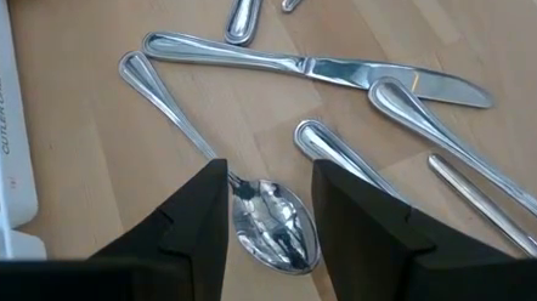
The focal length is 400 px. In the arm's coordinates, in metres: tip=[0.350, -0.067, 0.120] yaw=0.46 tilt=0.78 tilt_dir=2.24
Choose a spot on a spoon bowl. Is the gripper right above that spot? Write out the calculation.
Spoon bowl: pixel (270, 226)
Going straight down, the gripper lands at: (293, 230)
Error right in the picture ≈ -0.012 m
Error up in the picture ≈ 0.001 m
Picture right, in the arm's axes = (cos(yaw), sin(yaw)) = (cos(0.46), sin(0.46)) = (0.896, 0.444)
Picture up, in the arm's axes = (-sin(yaw), cos(yaw)) = (-0.444, 0.896)
Move = error right · picture right + error up · picture up = -0.012 · (0.896, 0.444) + 0.001 · (-0.444, 0.896) = (-0.011, -0.004) m
New position = tip + move = (0.350, -0.067) + (-0.011, -0.004) = (0.339, -0.071) m
Distance to move = √((-0.011)² + (-0.004)²) = 0.012 m
Lined up (within 0.02 m)? 0.012 < 0.02, so yes
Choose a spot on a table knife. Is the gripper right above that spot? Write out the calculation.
Table knife: pixel (318, 68)
Going straight down, the gripper lands at: (293, 230)
Error right in the picture ≈ 0.021 m
Error up in the picture ≈ 0.098 m
Picture right, in the arm's axes = (cos(yaw), sin(yaw)) = (cos(0.46), sin(0.46)) = (0.896, 0.444)
Picture up, in the arm's axes = (-sin(yaw), cos(yaw)) = (-0.444, 0.896)
Move = error right · picture right + error up · picture up = 0.021 · (0.896, 0.444) + 0.098 · (-0.444, 0.896) = (-0.025, 0.097) m
New position = tip + move = (0.350, -0.067) + (-0.025, 0.097) = (0.325, 0.030) m
Distance to move = √((-0.025)² + 0.097²) = 0.100 m
Lined up (within 0.02 m)? 0.100 ≥ 0.02, so no
